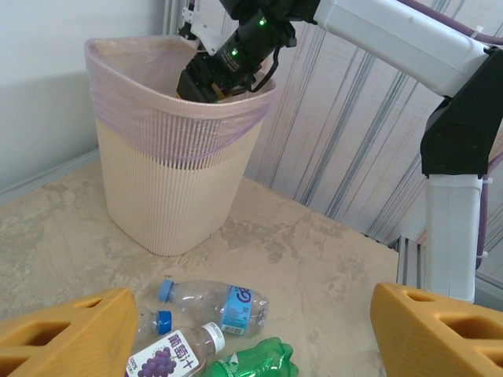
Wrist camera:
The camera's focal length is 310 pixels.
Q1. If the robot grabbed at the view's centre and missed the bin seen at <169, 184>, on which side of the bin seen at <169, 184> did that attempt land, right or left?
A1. Right.

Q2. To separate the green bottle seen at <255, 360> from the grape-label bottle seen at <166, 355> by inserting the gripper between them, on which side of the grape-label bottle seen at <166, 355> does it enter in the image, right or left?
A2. Right.

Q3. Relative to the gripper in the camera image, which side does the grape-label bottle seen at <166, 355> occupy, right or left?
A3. Left.

